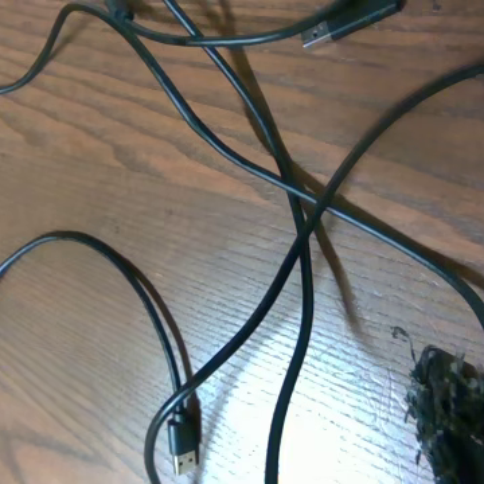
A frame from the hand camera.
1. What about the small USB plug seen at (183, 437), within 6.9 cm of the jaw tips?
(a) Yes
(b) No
(b) No
